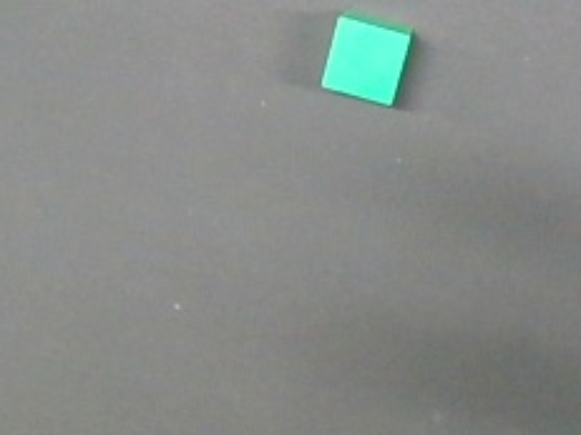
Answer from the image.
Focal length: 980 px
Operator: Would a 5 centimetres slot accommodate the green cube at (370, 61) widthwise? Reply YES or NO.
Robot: YES
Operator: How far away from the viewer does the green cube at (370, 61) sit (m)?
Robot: 0.489 metres.
